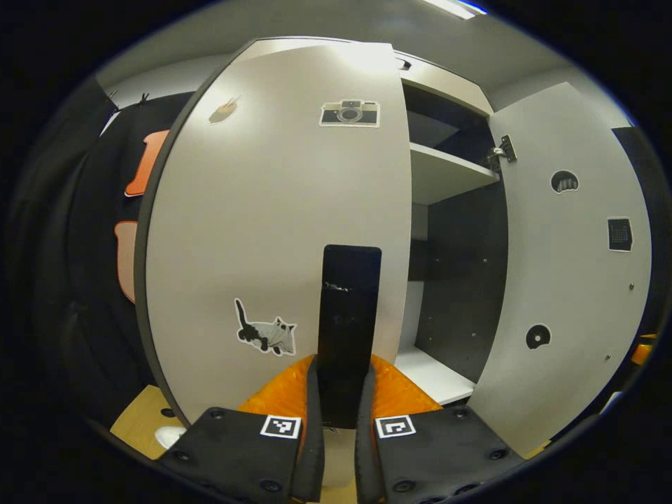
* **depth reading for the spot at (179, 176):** 156 millimeters.
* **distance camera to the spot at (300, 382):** 102 millimeters.
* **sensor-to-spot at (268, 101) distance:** 165 millimeters.
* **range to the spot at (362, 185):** 167 millimeters.
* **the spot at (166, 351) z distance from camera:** 151 millimeters.
